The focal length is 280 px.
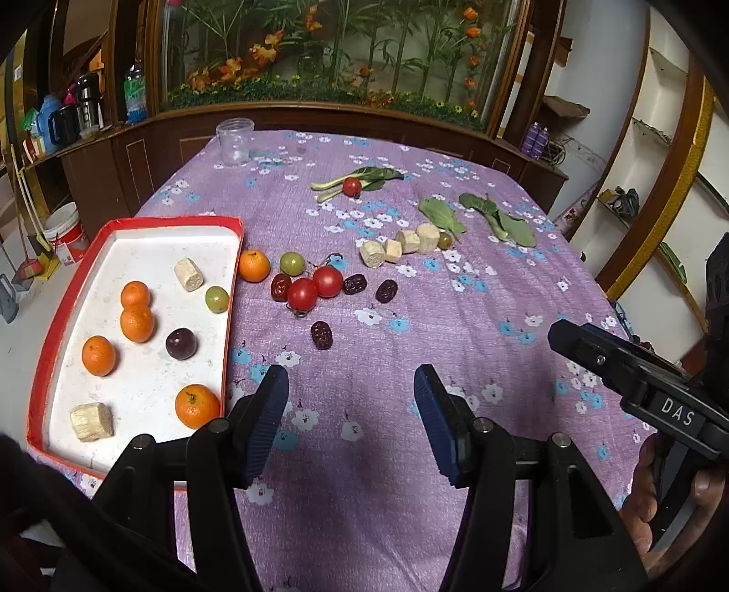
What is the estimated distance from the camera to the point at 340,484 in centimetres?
17.4

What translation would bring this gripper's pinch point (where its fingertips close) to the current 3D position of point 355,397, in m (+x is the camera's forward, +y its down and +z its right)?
(0.094, 0.047, 0.004)

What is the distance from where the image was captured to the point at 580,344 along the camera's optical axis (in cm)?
10.9

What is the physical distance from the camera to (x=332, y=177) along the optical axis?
0.49 m

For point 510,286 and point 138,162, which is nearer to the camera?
point 510,286

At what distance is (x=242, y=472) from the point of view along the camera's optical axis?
0.06m

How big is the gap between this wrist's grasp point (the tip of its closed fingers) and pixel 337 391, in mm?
105

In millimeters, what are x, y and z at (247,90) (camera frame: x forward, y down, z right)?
(992, -984, -485)

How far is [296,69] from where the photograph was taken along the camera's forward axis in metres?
1.00

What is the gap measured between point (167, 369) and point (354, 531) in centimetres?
20.1

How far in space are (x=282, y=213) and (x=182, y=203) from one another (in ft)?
0.57

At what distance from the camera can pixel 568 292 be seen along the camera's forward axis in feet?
1.24

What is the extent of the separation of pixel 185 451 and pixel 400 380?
0.666ft

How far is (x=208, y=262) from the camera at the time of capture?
0.29 m

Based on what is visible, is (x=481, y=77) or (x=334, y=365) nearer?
(x=334, y=365)

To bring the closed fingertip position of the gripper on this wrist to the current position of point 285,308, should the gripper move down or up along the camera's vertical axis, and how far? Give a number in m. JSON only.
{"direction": "up", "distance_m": 0.025}

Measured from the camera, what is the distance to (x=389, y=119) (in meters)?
1.17

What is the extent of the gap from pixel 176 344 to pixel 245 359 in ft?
0.21

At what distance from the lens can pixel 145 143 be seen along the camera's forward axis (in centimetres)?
96.8

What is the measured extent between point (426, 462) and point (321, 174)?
1.590ft

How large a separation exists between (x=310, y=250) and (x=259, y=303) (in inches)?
4.00

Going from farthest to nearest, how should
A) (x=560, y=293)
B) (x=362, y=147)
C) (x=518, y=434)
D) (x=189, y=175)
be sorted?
1. (x=362, y=147)
2. (x=189, y=175)
3. (x=560, y=293)
4. (x=518, y=434)

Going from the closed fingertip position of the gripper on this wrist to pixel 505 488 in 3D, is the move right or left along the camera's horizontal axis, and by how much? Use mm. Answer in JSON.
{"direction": "right", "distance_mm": 37}

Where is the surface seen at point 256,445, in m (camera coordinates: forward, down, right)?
(0.074, 0.045, -0.029)

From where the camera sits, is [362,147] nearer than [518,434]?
No

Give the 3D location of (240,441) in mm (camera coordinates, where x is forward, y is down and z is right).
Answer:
(69, 41, -32)

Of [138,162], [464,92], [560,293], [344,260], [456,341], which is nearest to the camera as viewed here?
[456,341]
